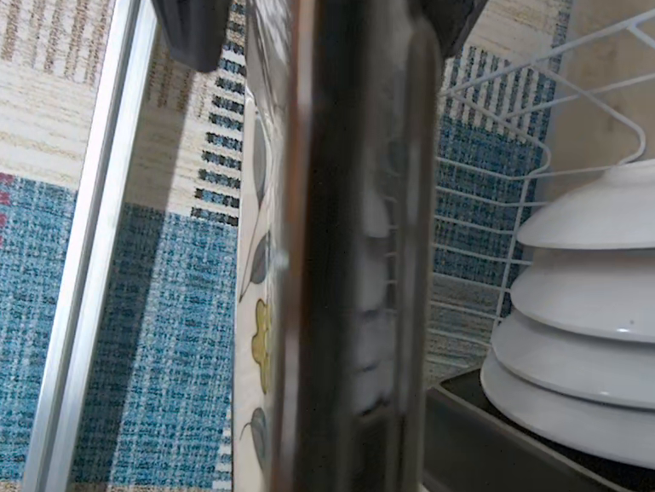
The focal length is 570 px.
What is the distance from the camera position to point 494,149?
0.57 meters

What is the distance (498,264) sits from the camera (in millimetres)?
566

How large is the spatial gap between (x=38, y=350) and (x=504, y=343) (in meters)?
0.36

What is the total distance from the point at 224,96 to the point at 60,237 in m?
0.17

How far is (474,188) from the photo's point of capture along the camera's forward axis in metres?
0.56

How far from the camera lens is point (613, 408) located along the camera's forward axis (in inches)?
7.65

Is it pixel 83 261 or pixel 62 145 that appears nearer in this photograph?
pixel 83 261

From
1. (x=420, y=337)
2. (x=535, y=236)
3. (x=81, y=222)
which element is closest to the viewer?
(x=420, y=337)

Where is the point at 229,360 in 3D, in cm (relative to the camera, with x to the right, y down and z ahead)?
(-8.5, 9.4, 50.4)

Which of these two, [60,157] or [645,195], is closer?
[645,195]

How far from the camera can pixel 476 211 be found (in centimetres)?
56.1

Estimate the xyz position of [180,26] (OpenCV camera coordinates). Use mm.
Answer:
(-28, -39, 115)

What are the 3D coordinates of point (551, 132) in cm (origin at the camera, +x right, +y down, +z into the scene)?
(21.6, -10.1, 54.5)

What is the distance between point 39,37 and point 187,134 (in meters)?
0.12

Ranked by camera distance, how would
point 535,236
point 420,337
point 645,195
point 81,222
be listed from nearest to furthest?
point 420,337 → point 645,195 → point 535,236 → point 81,222

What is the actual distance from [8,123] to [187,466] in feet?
0.95

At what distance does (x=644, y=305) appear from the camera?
19.2 cm

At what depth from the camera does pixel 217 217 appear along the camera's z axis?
0.50 metres

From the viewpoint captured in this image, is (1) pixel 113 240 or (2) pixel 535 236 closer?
(2) pixel 535 236

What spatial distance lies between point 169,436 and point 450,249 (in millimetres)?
300

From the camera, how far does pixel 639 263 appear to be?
0.649ft

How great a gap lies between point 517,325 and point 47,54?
389 millimetres

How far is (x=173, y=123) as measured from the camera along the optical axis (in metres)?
0.48
